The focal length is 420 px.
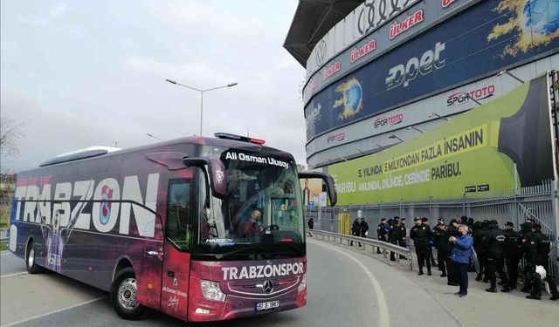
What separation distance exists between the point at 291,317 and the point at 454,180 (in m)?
13.2

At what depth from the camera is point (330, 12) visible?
186 feet

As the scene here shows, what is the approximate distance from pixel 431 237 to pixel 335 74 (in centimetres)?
3932

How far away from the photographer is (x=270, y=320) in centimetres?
688

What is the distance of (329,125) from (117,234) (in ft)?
153

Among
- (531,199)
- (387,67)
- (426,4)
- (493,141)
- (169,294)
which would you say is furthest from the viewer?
(387,67)

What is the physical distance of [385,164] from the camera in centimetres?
2784

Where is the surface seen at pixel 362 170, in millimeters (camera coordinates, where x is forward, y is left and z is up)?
(32000, -6316, -529)

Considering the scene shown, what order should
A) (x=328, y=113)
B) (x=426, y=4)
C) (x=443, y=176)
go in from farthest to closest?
(x=328, y=113), (x=426, y=4), (x=443, y=176)

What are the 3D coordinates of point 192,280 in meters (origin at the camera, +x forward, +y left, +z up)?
(5.62, 1.16, -1.56)

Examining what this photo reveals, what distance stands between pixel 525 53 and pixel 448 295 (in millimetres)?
21338

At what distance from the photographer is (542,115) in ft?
39.7

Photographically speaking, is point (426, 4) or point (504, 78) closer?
point (504, 78)

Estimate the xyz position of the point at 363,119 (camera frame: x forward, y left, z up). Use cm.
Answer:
(4488, -895, 473)

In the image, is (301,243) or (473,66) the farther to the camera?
(473,66)

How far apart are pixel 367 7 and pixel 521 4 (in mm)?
19991

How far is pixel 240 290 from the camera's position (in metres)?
5.77

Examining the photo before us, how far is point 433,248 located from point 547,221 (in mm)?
7460

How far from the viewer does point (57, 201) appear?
10.2 m

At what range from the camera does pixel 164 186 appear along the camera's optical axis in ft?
21.5

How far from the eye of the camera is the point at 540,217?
10586 millimetres

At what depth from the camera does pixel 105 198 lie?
26.9ft

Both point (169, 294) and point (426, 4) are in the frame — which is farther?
point (426, 4)
